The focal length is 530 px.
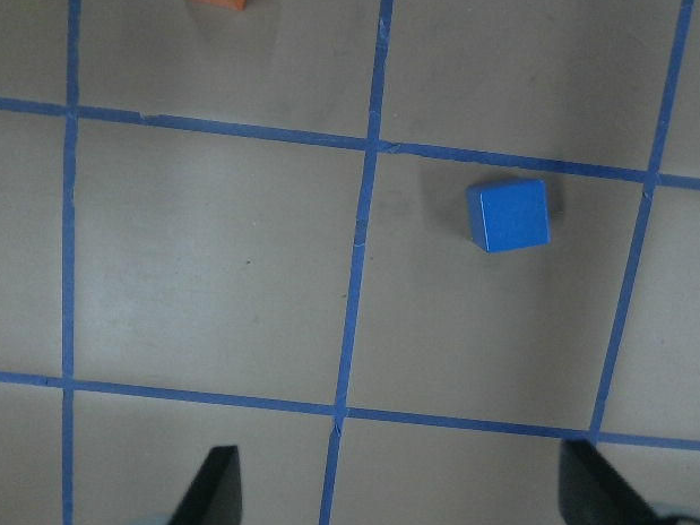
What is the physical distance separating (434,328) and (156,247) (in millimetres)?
251

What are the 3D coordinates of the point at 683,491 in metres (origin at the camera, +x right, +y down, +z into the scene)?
(0.320, 0.220, 0.496)

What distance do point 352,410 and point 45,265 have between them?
0.296 m

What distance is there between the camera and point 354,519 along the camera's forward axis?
1.647 feet

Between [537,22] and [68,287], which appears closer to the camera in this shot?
[537,22]

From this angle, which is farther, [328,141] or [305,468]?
[305,468]

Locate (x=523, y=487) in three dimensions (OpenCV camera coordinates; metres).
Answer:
(0.164, 0.213, 0.495)

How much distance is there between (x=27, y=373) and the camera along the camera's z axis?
0.473m

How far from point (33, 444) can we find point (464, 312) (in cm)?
41.3

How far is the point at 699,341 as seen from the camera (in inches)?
18.37

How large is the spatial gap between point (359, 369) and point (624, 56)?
1.123 ft

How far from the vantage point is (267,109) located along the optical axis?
16.89 inches

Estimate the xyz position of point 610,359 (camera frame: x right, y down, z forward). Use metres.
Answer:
(0.234, 0.087, 0.470)

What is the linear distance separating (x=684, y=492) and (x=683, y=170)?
0.307m

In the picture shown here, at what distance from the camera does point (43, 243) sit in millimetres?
450

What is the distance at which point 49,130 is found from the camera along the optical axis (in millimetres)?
432

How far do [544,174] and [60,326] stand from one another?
43.7 cm

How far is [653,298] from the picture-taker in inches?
18.07

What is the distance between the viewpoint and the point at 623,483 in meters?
0.118

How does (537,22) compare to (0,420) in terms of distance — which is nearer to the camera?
(537,22)

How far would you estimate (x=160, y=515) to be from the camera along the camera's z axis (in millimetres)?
502
